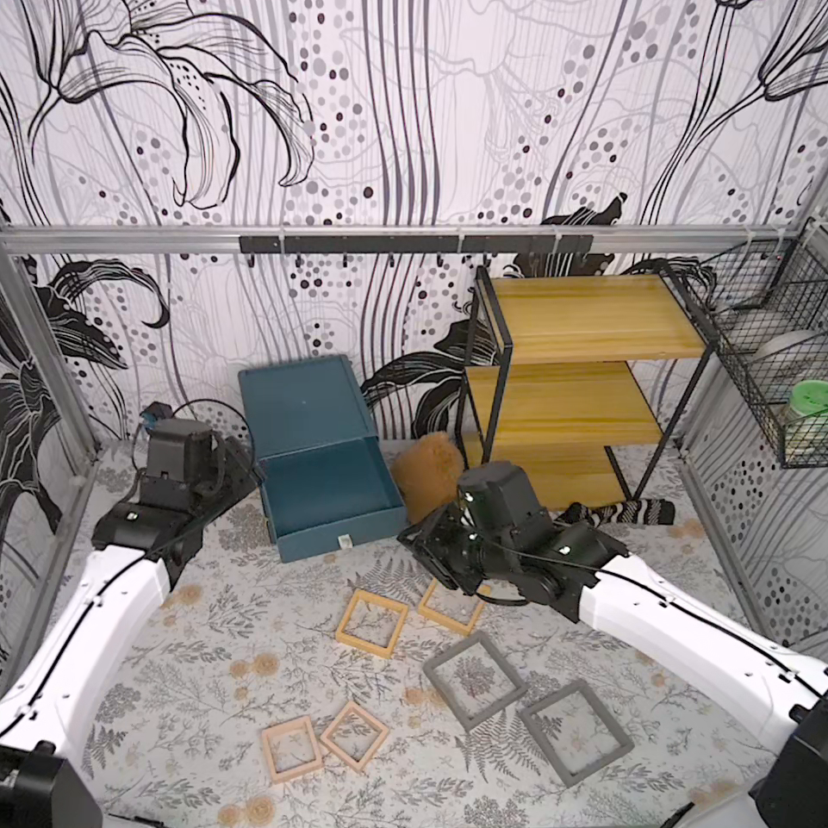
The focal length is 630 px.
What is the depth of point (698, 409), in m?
1.196
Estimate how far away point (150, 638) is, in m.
0.980
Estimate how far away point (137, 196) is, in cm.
90.2
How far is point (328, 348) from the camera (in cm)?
112.2
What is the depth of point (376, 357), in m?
1.139
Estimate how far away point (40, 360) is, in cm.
108.5
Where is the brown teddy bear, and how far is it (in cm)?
(436, 454), 103.7 cm
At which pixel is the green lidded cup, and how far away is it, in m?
(818, 412), 0.732 m
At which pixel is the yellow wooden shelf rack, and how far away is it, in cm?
(650, 320), 99.2 cm
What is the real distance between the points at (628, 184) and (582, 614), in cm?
67.6
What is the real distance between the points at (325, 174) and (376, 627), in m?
0.668
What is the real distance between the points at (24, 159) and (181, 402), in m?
0.455
